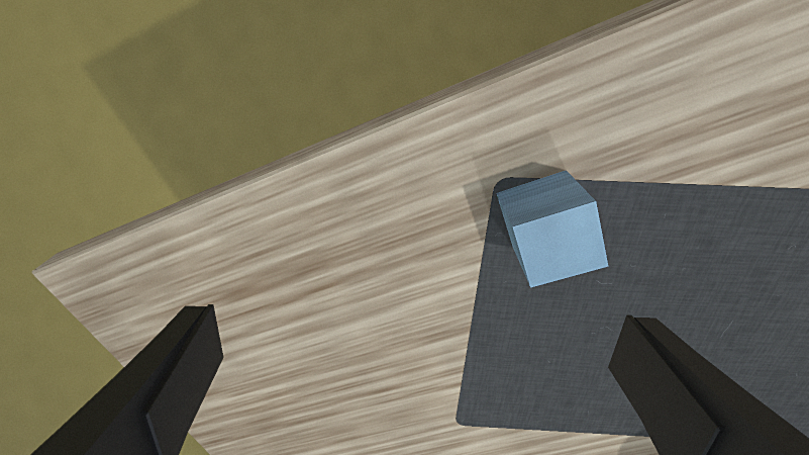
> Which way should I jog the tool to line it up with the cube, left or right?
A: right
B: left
A: right
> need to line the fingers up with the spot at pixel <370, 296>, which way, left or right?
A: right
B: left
B: left
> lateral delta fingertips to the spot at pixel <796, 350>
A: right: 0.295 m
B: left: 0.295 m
A: right: 0.295 m
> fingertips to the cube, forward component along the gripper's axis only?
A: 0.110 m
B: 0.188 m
A: 0.110 m
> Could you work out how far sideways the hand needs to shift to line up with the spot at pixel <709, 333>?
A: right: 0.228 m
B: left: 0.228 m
A: right: 0.228 m
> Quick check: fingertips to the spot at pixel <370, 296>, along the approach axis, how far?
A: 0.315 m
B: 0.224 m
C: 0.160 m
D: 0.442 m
C: 0.160 m
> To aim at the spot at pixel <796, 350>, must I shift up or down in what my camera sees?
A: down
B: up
A: down
